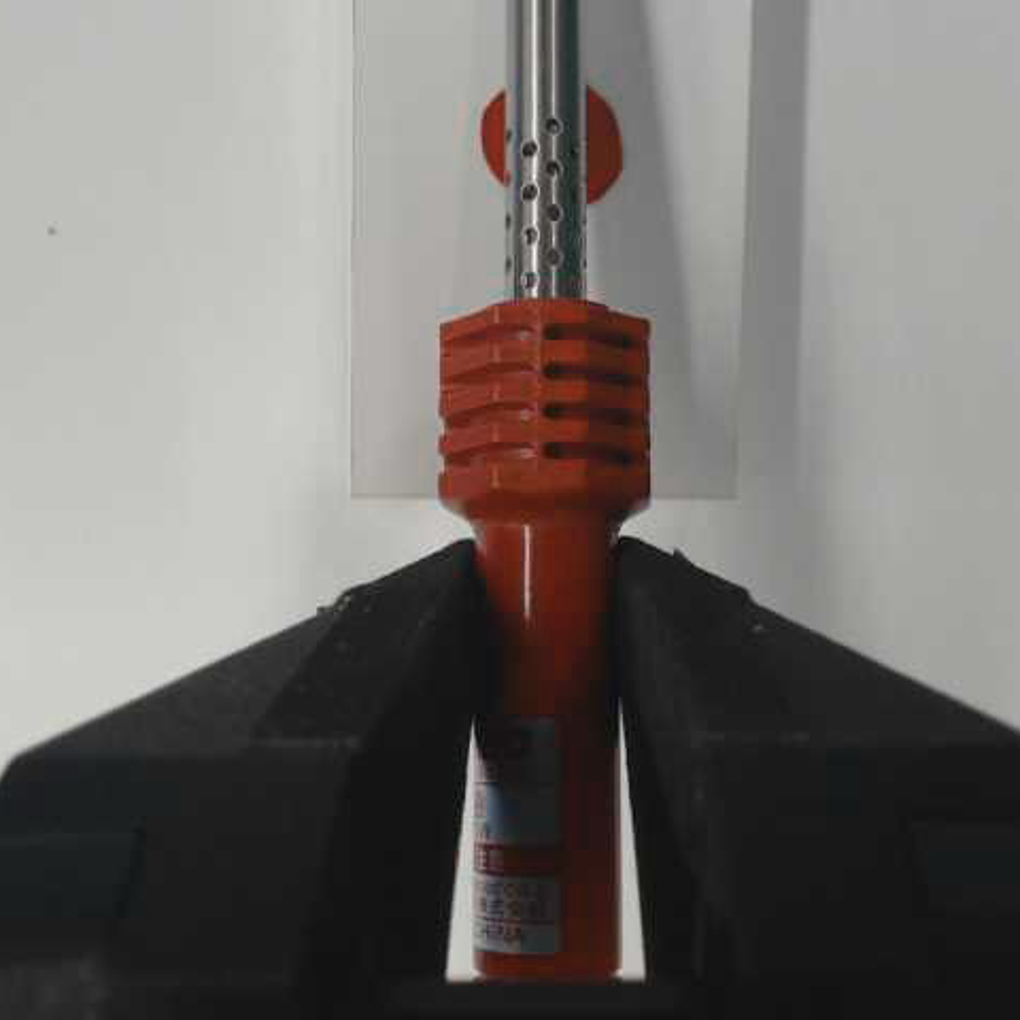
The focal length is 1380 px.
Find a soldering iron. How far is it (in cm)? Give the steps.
Location: (545, 457)
Endpoints: (440, 490), (651, 490)
Size in the image = 651 - 440 = 211 px
True size ≈ 2.4 cm
Depth = focal length · true size / size in the image = 1380 · 2.4 / 211 = 15.7 cm
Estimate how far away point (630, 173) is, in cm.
19.5
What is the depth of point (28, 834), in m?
0.075
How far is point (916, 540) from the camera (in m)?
0.222
